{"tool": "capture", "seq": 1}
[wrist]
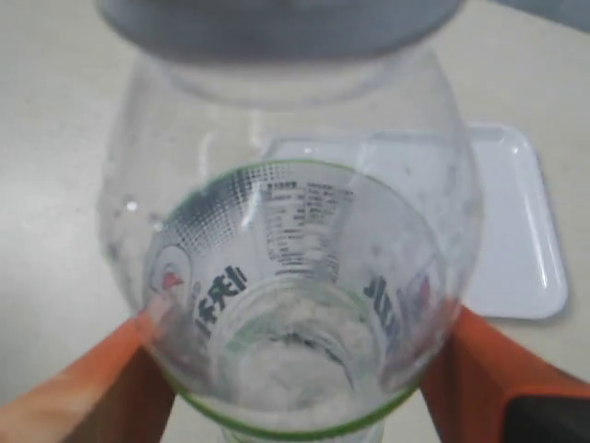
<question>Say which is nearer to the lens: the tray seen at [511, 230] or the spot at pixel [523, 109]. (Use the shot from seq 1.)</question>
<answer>The tray seen at [511, 230]</answer>
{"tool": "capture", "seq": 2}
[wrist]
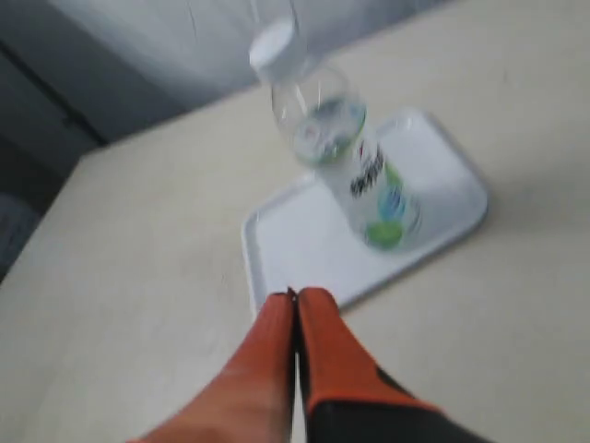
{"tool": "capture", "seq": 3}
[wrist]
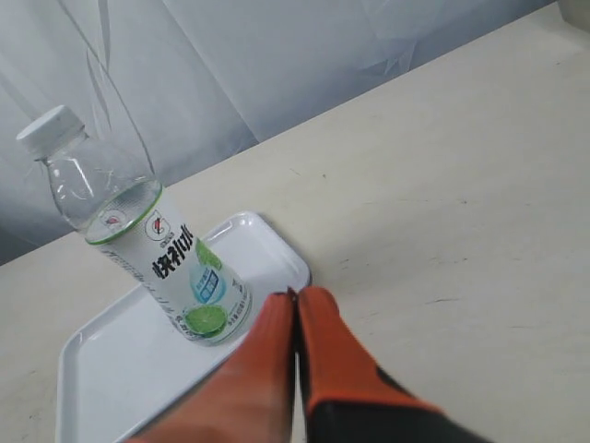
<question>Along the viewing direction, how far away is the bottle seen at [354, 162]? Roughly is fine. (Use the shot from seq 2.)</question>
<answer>14 inches</answer>
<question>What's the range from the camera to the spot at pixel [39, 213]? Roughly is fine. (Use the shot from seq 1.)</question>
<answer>17 inches</answer>
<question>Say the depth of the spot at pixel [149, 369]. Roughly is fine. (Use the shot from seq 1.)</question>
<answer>4 inches</answer>
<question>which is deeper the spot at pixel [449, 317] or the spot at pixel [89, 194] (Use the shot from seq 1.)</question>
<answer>The spot at pixel [89, 194]</answer>
